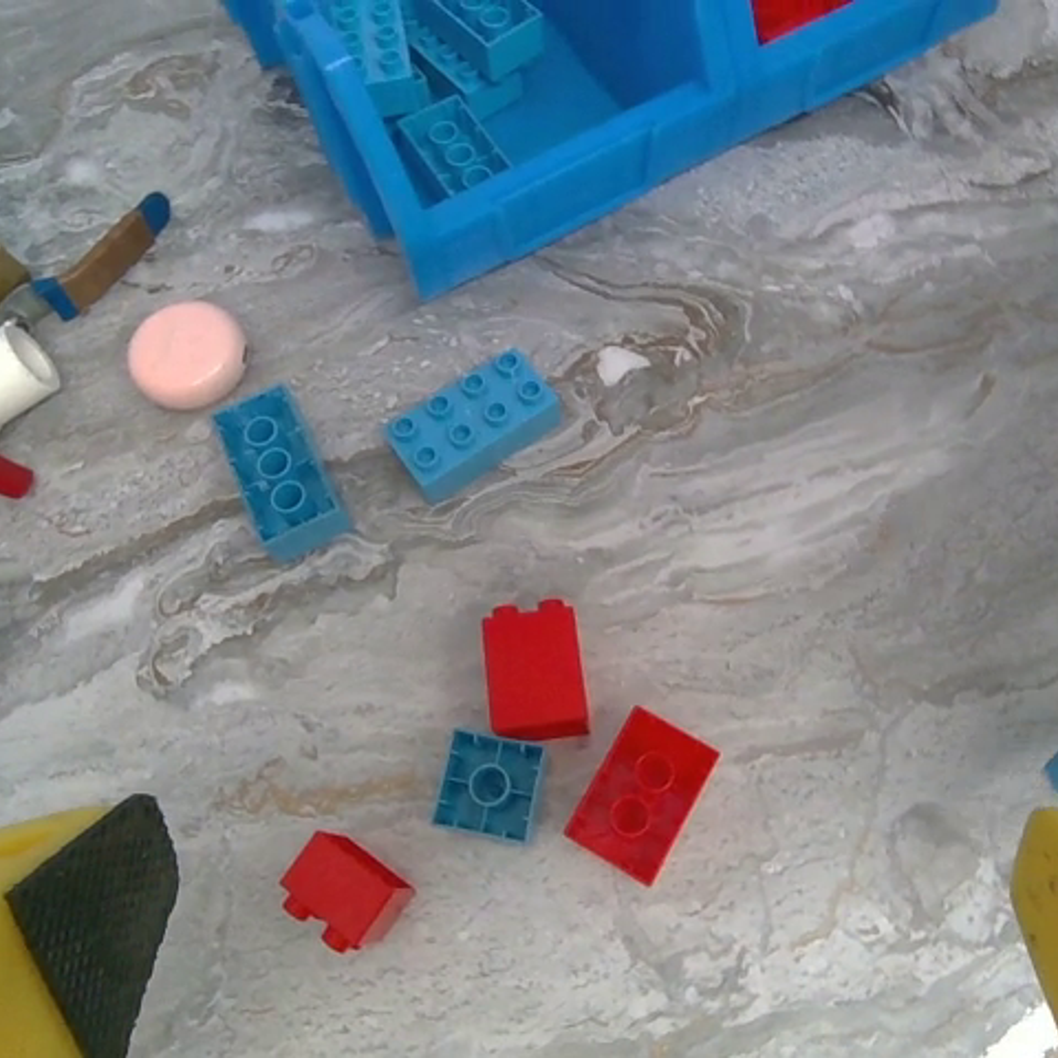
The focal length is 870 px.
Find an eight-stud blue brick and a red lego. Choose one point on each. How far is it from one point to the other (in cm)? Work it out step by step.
Eight-stud blue brick: at (298, 512), depth ≈ 32.6 cm
Red lego: at (635, 805), depth ≈ 27.6 cm
Difference in the image plane ≈ 15.6 cm
Depth difference = 32.6 - 27.6 = 5.0 cm
Straight-line distance = √(difference in the image plane² + depth difference²) = √(15.6² + 5.0²) = 16.4 cm
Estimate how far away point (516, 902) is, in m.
0.287
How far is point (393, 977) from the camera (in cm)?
28.0
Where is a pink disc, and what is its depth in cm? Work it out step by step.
Position in the image: (190, 347)
Edges: (128, 355), (243, 355)
Size in pixels = 243 - 128 = 115 px
Physical size ≈ 4.7 cm
Distance = focal length · physical size / size in pixels = 870 · 4.7 / 115 = 35.6 cm
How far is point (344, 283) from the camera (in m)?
0.390
